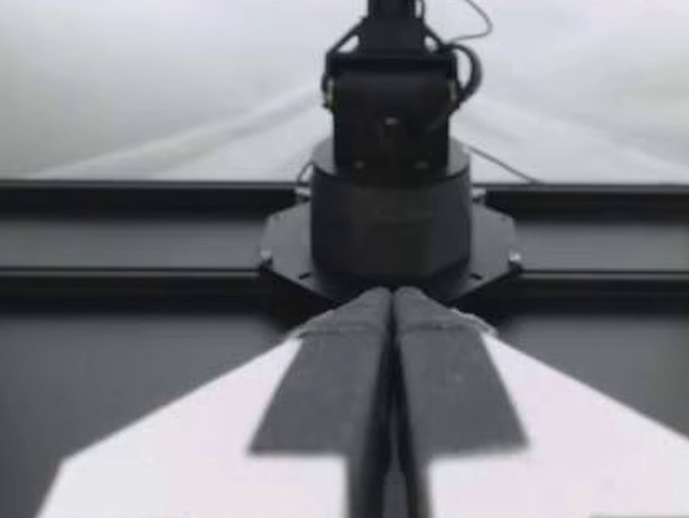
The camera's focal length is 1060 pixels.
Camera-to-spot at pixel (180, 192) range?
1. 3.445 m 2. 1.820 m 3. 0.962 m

3.

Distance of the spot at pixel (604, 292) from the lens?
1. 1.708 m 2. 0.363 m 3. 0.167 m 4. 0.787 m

4.

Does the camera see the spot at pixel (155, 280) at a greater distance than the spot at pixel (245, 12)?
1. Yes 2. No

2.

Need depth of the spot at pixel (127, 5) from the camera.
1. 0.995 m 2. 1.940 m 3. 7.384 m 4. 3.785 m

1.

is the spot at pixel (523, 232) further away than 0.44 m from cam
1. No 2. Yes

2.

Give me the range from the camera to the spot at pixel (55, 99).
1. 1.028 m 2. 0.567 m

1.

